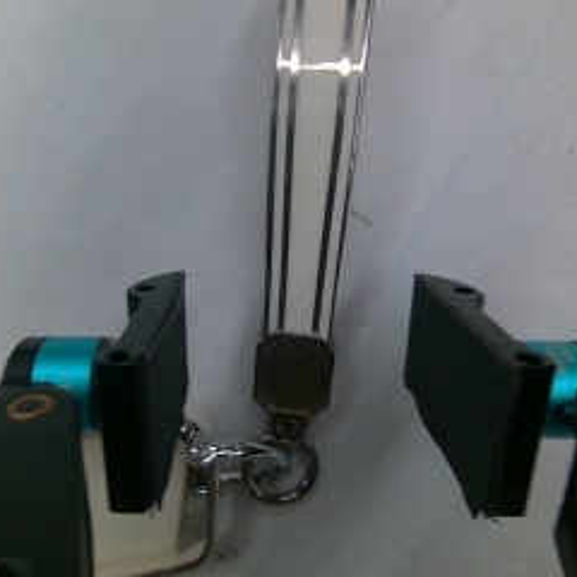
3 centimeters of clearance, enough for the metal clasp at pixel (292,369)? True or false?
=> True
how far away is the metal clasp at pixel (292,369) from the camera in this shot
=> Approx. 10.9 centimeters
